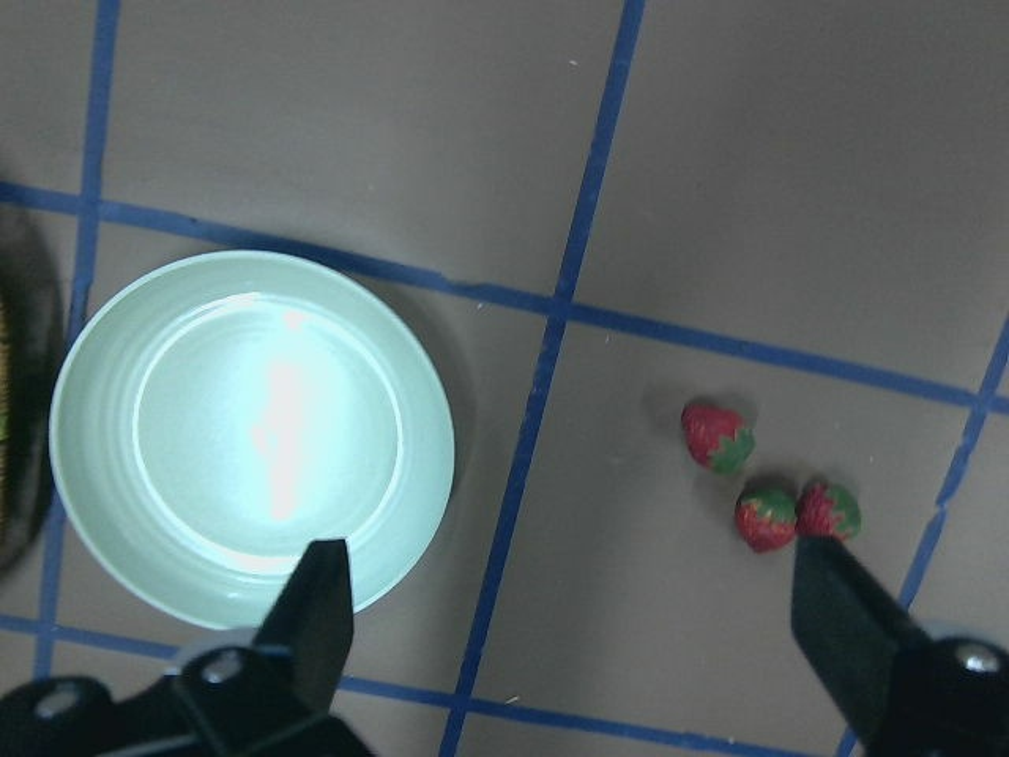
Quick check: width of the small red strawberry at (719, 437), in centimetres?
Best guess: 3.4 centimetres.
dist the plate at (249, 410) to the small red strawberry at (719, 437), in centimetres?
About 24.0 centimetres apart.
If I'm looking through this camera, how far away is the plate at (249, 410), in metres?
The camera is 0.379 metres from the plate at (249, 410).
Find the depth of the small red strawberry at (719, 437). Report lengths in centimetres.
37.3 centimetres from the camera.
